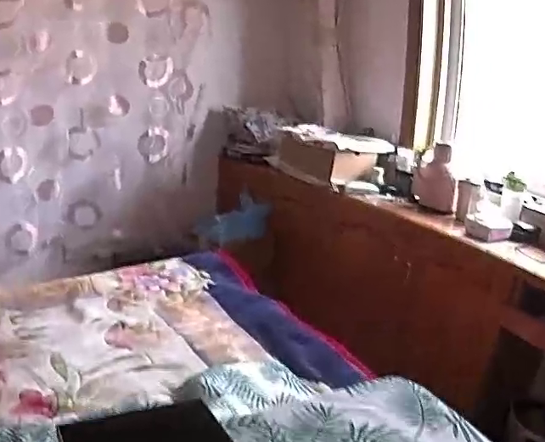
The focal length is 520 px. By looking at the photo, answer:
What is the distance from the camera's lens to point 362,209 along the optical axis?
1.83 meters

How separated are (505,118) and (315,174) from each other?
81.5 centimetres

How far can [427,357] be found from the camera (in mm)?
1615

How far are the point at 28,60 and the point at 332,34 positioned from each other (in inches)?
50.32

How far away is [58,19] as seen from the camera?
1894 millimetres

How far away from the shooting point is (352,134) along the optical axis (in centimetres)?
227.0

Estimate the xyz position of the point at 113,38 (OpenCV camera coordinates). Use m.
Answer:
(-0.617, -0.799, 2.047)

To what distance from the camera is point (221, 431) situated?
15.34 inches

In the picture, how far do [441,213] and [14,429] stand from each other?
1.54 metres

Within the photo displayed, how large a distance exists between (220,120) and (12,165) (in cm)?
96.9

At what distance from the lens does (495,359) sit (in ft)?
4.69

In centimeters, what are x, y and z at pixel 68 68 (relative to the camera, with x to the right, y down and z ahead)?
(-78.5, -66.4, 196.9)

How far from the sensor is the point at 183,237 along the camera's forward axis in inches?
96.73

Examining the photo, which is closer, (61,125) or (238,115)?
(61,125)

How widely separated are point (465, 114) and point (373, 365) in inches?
43.81

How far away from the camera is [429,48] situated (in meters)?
2.07

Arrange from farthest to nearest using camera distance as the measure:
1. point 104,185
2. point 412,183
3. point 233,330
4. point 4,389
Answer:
point 104,185
point 412,183
point 233,330
point 4,389

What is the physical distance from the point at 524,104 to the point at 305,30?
1043mm

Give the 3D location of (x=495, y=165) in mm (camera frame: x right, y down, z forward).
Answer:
(891, -264, 1966)

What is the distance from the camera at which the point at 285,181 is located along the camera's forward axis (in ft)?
7.01

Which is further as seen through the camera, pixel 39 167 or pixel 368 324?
pixel 39 167

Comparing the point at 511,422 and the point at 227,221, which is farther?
the point at 227,221

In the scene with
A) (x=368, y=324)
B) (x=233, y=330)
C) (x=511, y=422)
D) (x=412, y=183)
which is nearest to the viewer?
(x=233, y=330)
